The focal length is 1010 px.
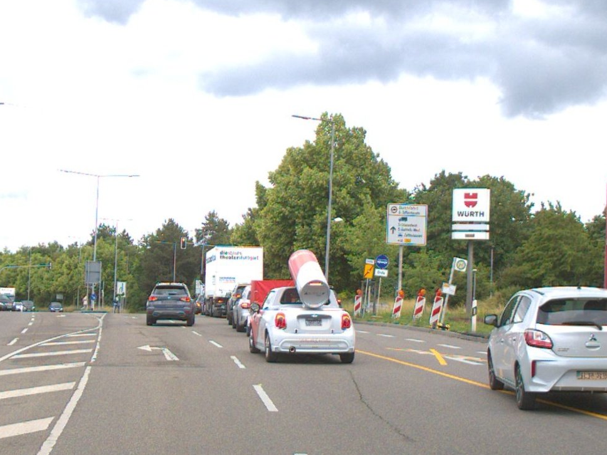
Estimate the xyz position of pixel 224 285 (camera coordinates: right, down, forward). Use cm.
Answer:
(-422, 296, 5394)

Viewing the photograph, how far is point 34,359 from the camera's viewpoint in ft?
59.7

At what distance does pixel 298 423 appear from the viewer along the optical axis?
10816 millimetres

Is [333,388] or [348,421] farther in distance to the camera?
[333,388]

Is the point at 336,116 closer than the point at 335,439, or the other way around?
the point at 335,439

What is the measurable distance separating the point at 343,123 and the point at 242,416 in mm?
55853

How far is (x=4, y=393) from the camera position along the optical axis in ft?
41.4

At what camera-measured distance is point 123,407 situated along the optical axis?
11.7 m

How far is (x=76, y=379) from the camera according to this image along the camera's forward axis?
48.2ft

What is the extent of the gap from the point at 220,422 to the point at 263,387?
360cm

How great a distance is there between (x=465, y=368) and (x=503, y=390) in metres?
3.33

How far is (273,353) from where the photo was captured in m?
19.5

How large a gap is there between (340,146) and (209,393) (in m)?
53.1

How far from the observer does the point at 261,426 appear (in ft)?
34.4

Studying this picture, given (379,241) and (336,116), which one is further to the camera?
(336,116)

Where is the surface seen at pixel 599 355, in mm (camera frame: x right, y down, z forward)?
(3443, 1426, 12170)

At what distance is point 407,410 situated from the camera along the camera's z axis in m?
12.3

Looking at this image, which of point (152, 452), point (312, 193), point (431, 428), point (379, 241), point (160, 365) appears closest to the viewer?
point (152, 452)

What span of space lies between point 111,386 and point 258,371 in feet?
11.5

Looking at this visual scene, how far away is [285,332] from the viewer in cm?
1914

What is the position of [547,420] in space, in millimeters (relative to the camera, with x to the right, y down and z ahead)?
(2785, 2118, 11858)

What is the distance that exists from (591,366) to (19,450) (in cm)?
680

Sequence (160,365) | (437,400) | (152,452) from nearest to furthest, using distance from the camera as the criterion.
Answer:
(152,452) → (437,400) → (160,365)
